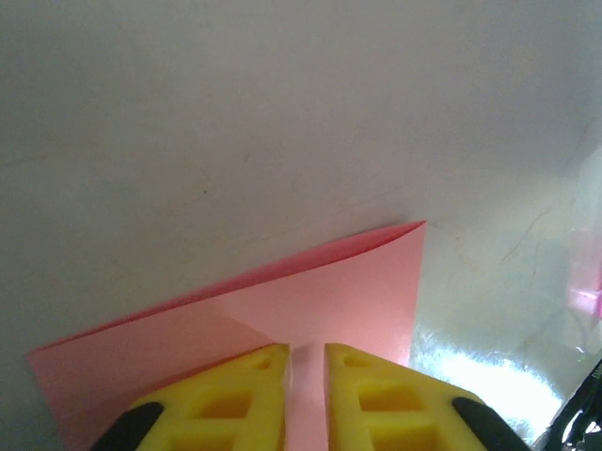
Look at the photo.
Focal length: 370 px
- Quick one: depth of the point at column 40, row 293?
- 6.1 cm.
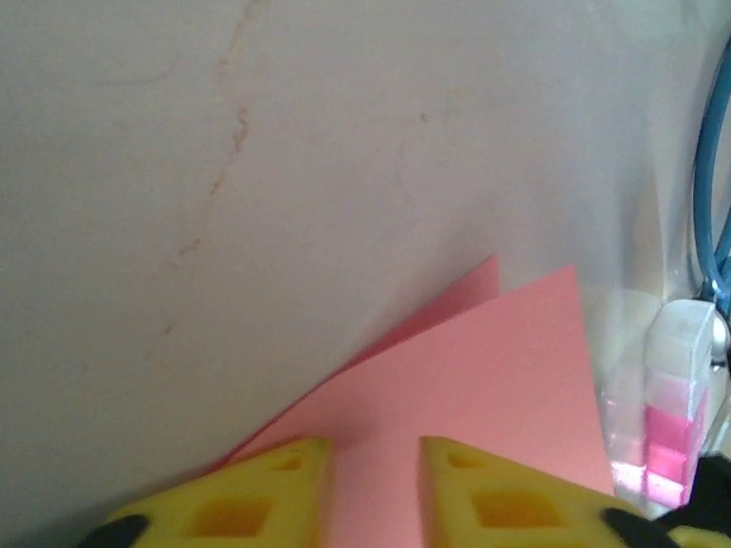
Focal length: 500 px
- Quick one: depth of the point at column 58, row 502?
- 6.3 cm.
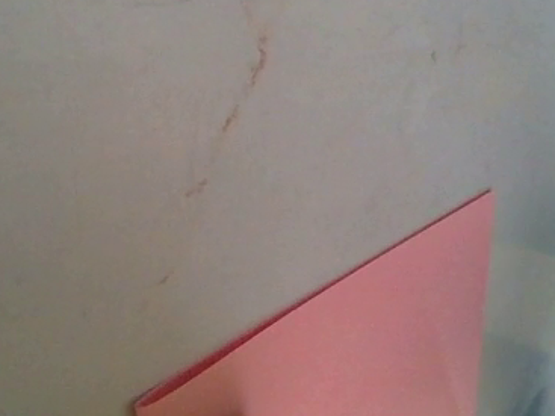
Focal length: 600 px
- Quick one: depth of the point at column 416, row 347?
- 12.9 cm.
